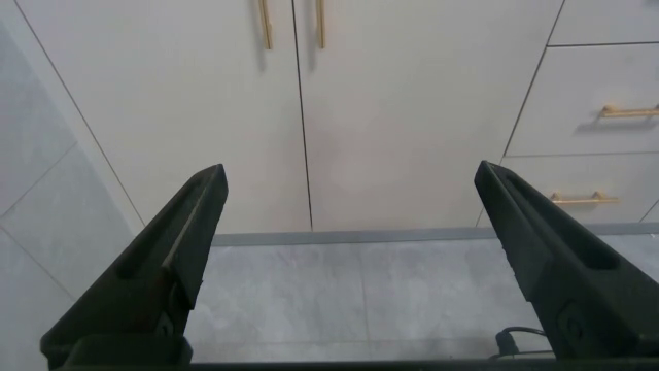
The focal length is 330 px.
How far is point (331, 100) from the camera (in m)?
0.602
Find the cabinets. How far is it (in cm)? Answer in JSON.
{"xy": [413, 113], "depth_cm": 63.0}
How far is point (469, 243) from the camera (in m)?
0.951
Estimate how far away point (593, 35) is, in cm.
54.3
